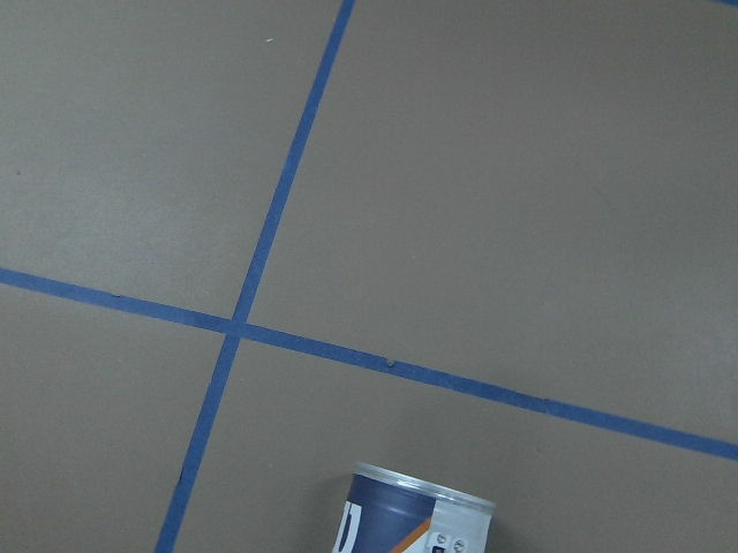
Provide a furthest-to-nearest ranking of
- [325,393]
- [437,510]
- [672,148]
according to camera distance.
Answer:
[672,148]
[325,393]
[437,510]

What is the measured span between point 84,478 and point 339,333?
170mm

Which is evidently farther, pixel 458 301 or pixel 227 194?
pixel 227 194

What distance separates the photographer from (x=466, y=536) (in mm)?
280

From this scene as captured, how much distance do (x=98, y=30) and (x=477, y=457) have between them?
383 millimetres

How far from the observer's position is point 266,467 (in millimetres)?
300

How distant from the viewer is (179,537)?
0.298m

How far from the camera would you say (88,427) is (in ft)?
1.035

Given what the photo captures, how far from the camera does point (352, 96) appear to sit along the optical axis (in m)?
0.346

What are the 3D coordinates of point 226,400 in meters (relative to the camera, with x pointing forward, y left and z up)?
(0.311, 0.083, -0.071)

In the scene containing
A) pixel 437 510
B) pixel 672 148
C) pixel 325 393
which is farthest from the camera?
pixel 672 148

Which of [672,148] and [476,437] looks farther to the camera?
[672,148]

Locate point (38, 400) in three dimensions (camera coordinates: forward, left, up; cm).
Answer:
(32.1, 19.9, -7.3)

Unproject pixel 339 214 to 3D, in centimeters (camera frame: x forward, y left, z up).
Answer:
(32.7, 1.8, 3.9)

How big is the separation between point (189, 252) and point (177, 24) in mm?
167

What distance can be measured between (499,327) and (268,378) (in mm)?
137

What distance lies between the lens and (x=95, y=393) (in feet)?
1.049

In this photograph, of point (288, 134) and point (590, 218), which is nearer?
point (590, 218)

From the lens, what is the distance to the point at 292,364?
1.015ft

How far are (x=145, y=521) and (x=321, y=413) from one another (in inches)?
4.59

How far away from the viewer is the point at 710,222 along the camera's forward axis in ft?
1.061

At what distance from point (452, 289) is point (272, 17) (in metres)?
0.224

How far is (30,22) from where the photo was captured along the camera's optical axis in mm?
387
